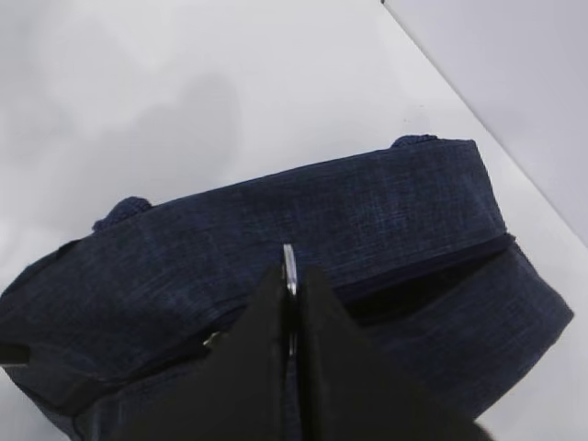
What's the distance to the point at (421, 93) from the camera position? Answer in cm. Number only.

42.7

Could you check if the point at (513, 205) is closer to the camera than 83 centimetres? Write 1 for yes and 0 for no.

1

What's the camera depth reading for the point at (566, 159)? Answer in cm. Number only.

38.2

